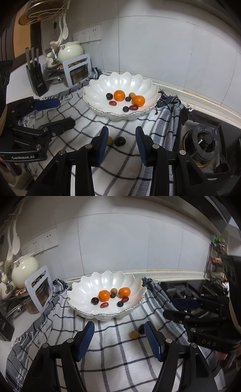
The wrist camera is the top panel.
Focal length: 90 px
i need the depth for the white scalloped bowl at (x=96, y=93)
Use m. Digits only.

0.374

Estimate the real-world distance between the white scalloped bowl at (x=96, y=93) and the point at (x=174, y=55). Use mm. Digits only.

367

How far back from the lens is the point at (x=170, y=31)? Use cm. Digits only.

24.6

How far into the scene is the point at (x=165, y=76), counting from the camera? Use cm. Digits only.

37.7

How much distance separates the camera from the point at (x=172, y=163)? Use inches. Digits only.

2.4

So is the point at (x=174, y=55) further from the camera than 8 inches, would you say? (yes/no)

Yes

